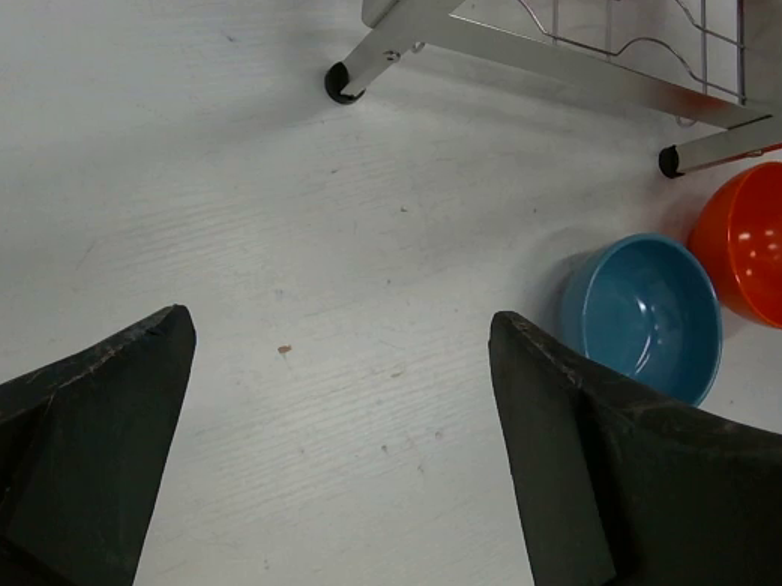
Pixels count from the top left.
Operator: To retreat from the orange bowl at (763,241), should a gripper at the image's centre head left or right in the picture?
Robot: Left.
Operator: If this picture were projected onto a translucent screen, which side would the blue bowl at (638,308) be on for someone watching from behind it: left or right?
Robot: Left.
